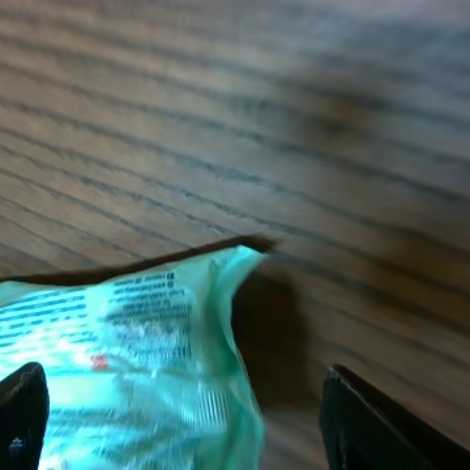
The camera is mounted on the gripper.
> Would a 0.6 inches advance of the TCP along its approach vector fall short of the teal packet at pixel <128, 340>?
yes
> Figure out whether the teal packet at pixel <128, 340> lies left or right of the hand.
left
